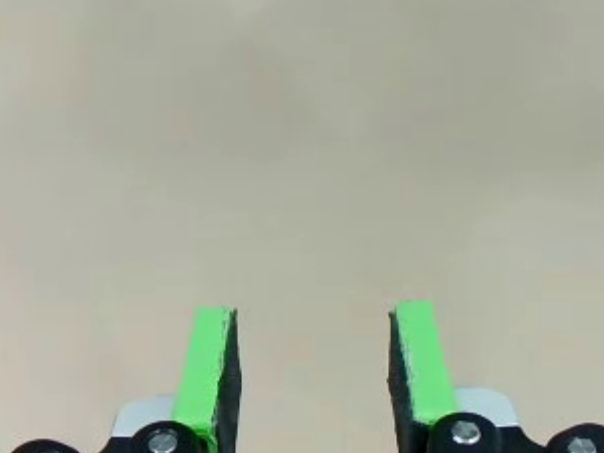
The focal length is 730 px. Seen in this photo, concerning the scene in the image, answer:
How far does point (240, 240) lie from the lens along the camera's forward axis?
423 mm

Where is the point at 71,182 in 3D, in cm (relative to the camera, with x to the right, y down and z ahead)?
(-14.6, -2.6, 44.7)

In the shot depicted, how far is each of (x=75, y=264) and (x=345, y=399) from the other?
17.6 centimetres

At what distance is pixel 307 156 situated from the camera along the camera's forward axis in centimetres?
44.7

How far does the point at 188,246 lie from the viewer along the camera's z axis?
0.423m

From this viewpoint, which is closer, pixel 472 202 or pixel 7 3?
pixel 472 202

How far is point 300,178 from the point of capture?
0.440 meters

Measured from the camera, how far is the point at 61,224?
1.422 ft

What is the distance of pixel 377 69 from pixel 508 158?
106 mm

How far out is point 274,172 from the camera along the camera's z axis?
1.454 ft

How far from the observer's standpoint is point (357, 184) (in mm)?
436

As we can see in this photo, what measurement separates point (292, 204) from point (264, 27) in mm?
144

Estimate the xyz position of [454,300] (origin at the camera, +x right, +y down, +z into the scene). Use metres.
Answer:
(0.084, 0.042, 0.398)

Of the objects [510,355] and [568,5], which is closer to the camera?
[510,355]

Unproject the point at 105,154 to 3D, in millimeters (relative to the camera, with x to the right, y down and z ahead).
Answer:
(-126, -45, 456)

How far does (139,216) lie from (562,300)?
9.91 inches

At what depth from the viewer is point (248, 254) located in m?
0.418

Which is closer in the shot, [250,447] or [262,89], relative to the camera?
[250,447]

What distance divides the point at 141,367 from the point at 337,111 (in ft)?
0.655

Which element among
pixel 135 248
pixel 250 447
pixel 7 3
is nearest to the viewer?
pixel 250 447

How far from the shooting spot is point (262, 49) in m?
0.490

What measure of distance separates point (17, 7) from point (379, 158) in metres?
0.313

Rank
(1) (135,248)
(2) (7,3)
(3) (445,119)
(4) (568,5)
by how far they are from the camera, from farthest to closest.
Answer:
(2) (7,3), (4) (568,5), (3) (445,119), (1) (135,248)
